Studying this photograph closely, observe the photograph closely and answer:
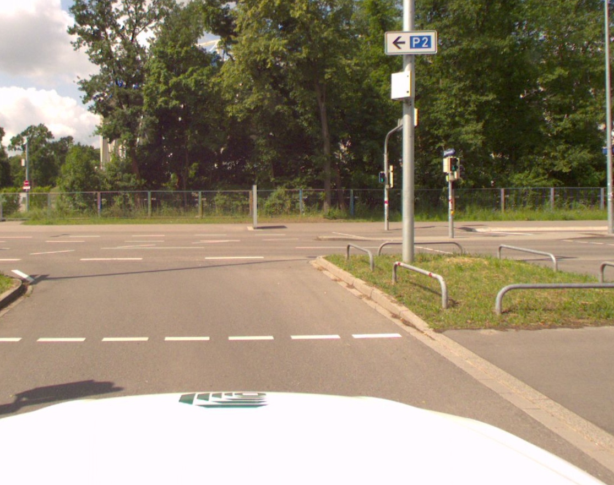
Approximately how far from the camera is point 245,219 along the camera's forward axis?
1393 inches

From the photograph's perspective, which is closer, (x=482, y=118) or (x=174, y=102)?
(x=174, y=102)

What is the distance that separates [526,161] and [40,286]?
3960 centimetres

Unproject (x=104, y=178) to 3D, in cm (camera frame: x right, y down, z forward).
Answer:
(-1501, -459, 3719)

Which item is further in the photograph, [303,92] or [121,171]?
[121,171]

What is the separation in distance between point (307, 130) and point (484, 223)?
42.3 ft

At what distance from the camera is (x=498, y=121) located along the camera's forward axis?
4700 centimetres

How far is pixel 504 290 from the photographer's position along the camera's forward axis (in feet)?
27.2

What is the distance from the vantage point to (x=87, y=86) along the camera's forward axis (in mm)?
35348

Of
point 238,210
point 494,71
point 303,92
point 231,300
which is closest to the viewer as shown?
point 231,300

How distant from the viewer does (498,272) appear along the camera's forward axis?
32.1 feet

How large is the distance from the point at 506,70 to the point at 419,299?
40447mm

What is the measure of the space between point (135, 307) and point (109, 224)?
26781 millimetres

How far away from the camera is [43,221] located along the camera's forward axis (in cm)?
3359

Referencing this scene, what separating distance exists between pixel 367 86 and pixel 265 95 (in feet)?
32.8

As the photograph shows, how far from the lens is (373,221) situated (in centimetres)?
3480

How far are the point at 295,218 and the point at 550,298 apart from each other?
1138 inches

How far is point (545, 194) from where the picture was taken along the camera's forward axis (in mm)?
42277

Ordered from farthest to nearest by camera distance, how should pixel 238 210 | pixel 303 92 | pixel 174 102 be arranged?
pixel 238 210 > pixel 174 102 > pixel 303 92

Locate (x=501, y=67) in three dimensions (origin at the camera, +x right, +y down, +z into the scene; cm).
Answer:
(1465, -1348, 4334)

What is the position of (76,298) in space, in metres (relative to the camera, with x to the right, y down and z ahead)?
(-3.51, 0.86, 7.75)

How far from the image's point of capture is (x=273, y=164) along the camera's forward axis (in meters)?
39.4

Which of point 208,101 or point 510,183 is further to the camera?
point 510,183
